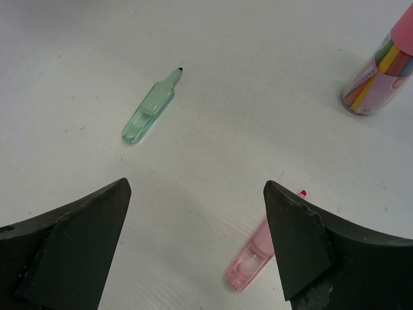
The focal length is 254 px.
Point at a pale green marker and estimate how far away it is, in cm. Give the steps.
Position in the image: (149, 108)
Endpoints: (144, 98), (163, 111)
Span in the image = √((163 - 144)² + (111 - 98)²) = 23 px
Actual span ≈ 2.6 cm
Distance = focal length · actual span / span in the image = 254 · 2.6 / 23 = 28.7 cm
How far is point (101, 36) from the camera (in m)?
0.356
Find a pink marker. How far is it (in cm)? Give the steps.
Position in the image: (252, 261)
Endpoints: (243, 249), (264, 265)
Span in the image = √((264 - 243)² + (265 - 249)²) = 26 px
Actual span ≈ 2.3 cm
Distance = focal length · actual span / span in the image = 254 · 2.3 / 26 = 22.5 cm
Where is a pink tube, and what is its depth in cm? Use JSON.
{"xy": [381, 64], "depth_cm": 23.6}
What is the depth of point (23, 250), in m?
0.064
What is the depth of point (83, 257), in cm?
9.6
